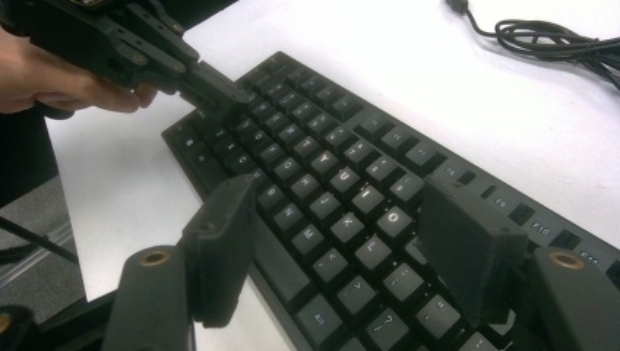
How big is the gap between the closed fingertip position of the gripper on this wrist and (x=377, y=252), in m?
0.06

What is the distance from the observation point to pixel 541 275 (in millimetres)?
62

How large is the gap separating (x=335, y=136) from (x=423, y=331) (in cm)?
11.8

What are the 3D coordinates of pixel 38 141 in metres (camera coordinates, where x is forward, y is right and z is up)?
(1.007, -0.865, 0.110)

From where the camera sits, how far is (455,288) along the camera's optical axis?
0.270ft

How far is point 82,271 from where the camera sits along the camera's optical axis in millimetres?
216

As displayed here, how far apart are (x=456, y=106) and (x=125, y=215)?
0.26 metres

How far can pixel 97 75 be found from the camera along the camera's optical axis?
0.18 meters

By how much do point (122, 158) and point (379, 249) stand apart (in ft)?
0.79

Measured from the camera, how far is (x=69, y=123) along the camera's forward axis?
33.7cm

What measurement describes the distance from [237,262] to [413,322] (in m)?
0.09

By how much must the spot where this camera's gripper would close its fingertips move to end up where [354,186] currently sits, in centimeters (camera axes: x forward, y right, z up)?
(6.6, 1.6, 0.0)

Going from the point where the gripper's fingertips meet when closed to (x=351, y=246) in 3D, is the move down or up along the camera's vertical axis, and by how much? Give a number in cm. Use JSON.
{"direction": "down", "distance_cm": 2.9}

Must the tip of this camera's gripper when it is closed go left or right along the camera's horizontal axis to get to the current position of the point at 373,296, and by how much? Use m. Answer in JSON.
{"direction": "right", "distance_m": 0.020}

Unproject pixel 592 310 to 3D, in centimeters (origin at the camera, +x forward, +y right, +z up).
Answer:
(5.3, 4.7, -2.3)

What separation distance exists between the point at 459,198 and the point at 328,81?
0.18 m

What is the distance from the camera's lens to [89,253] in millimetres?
224

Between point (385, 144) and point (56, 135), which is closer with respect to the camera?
point (385, 144)

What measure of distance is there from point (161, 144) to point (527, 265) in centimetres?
27.8

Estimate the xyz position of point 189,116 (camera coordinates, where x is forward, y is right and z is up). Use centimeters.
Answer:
(26.4, -10.0, 4.9)

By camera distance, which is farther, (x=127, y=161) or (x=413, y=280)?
(x=127, y=161)

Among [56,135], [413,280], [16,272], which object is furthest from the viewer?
[16,272]

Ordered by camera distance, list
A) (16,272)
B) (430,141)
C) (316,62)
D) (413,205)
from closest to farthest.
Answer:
1. (413,205)
2. (430,141)
3. (316,62)
4. (16,272)

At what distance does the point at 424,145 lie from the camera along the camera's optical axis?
180mm

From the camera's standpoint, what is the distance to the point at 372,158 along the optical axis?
0.620 feet

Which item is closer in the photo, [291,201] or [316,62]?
[291,201]

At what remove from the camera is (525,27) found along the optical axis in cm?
24.1
